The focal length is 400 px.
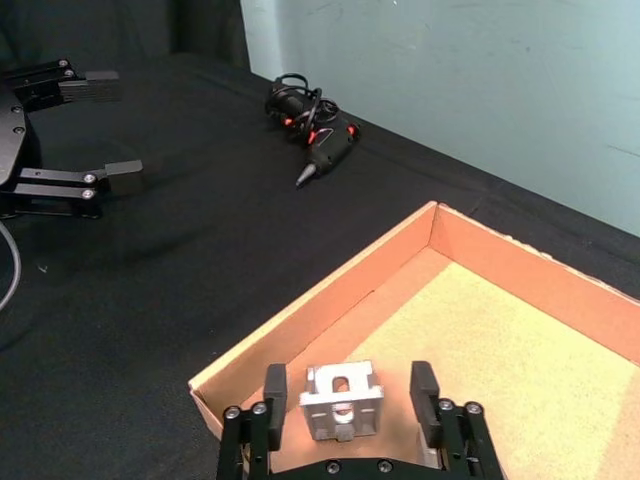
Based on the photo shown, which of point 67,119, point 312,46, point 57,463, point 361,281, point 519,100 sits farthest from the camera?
point 312,46

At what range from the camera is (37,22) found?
589mm

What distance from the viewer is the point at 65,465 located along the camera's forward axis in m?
0.188

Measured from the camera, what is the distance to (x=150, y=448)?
194 mm

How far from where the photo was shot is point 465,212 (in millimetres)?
337

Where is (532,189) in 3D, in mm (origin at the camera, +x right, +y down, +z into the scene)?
(351, -85, 644)

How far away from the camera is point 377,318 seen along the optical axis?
252 millimetres

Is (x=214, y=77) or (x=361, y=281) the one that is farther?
(x=214, y=77)

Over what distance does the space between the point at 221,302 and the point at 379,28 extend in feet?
2.150

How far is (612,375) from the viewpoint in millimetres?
223

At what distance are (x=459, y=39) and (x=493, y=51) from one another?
0.200 ft

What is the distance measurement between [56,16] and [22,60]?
0.281ft

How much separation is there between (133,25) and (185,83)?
20.4 cm

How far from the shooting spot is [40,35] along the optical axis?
598 mm

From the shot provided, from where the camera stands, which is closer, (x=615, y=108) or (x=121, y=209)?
(x=121, y=209)

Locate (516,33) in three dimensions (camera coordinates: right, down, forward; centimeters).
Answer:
(28.2, -29.7, 55.7)

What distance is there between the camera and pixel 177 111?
0.486 metres
